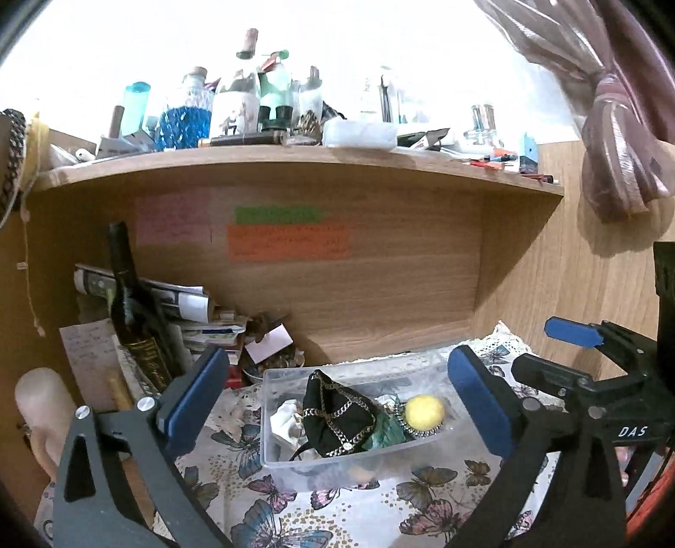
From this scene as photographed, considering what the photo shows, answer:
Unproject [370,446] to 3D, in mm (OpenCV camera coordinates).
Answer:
(35, 183, 236)

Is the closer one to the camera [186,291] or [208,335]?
[186,291]

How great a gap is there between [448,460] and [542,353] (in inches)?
11.40

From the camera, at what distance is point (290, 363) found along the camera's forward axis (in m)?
0.410

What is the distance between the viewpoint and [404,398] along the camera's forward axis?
382 millimetres

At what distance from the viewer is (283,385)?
0.362m

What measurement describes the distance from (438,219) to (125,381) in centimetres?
61.7

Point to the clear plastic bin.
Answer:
[295, 460]

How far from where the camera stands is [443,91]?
456mm

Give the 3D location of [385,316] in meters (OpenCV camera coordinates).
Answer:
(0.097, 0.085, 0.526)

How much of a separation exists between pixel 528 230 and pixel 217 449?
61.8 cm

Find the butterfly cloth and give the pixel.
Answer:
[270, 524]

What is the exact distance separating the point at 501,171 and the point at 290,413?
0.380 m

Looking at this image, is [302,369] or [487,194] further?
[487,194]

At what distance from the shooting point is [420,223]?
49.6cm

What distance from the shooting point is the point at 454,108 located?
18.60 inches

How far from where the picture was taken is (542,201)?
362 mm

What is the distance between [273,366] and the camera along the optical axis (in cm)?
39.9

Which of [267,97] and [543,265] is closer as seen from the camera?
[267,97]
